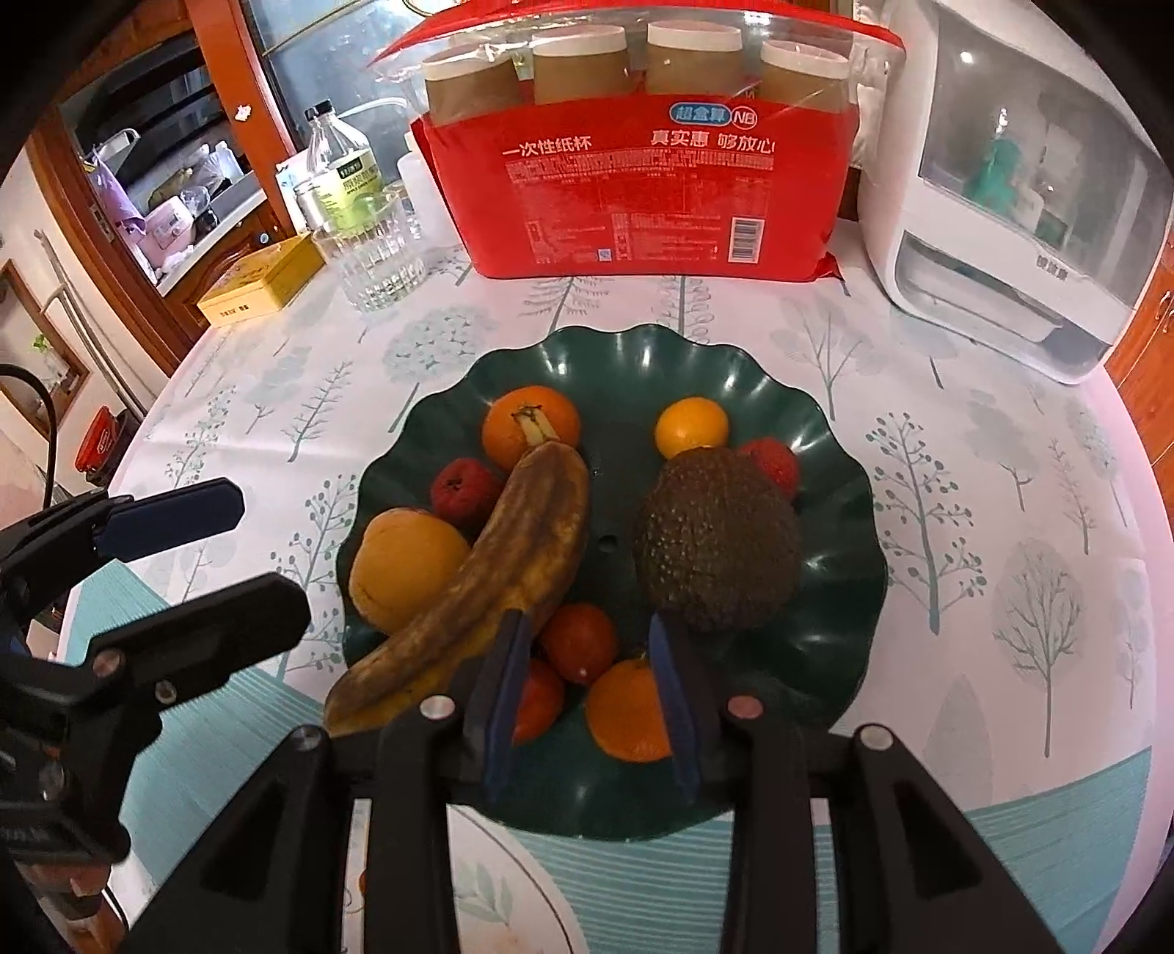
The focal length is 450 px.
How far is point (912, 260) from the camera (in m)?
0.223
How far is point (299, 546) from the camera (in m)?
0.225
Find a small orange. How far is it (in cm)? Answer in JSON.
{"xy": [625, 720], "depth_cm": 13.3}
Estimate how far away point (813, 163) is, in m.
0.188
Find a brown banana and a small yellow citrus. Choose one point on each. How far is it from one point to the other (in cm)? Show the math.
Brown banana: at (523, 561), depth ≈ 13.9 cm
Small yellow citrus: at (695, 422), depth ≈ 19.2 cm
Gap across the image ≈ 8.7 cm
Depth gap = 19.2 - 13.9 = 5.3 cm
Distance = sqrt(gap across the image^2 + depth gap^2) = sqrt(8.7^2 + 5.3^2) = 10.2 cm
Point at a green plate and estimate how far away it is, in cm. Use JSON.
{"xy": [805, 664], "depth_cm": 15.0}
